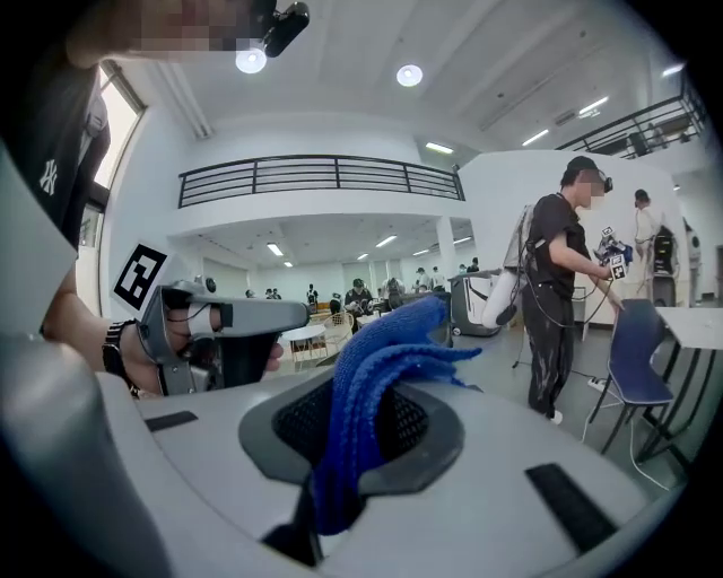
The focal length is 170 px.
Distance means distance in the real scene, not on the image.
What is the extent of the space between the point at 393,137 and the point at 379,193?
1.93 m

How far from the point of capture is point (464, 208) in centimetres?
342.7

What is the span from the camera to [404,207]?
9.878 feet

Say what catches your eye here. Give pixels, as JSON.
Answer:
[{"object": "cloth", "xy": [368, 373]}]

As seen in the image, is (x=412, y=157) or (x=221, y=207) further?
(x=412, y=157)

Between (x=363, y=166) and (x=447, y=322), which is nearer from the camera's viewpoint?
(x=447, y=322)

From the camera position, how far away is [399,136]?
3.29 meters

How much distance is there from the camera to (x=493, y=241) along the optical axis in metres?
2.91

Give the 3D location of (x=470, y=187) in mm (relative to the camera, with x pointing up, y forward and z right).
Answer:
(2239, 3212, 2529)

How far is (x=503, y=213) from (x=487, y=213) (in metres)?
0.39

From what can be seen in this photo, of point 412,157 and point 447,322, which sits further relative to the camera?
point 412,157

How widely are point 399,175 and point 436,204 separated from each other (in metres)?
1.00

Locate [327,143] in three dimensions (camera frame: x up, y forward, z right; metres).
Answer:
(2.874, 2.848, -0.683)

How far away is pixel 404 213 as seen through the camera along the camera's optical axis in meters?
3.01

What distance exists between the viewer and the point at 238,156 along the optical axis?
7.844 feet

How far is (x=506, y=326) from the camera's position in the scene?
93.30 inches

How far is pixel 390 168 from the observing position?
3118 mm

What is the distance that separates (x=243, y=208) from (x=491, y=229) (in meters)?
4.62
